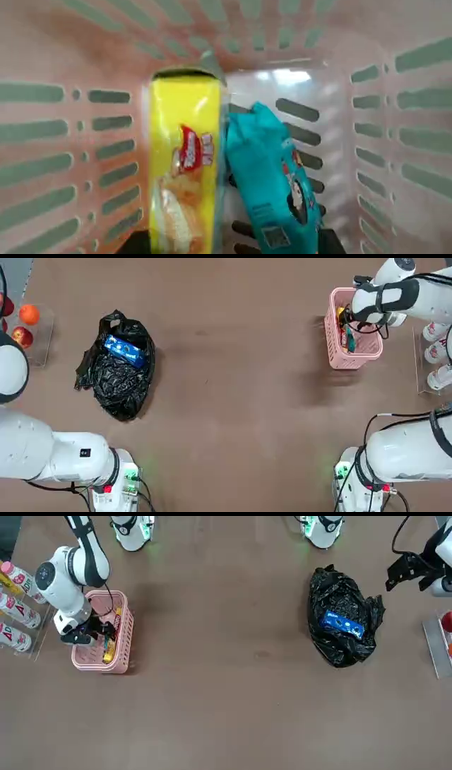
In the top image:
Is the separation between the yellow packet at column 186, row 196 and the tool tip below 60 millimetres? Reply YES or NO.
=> YES.
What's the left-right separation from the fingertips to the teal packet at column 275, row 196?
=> Right 2.2 centimetres.
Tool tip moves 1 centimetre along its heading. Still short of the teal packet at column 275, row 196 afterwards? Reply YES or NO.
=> YES.
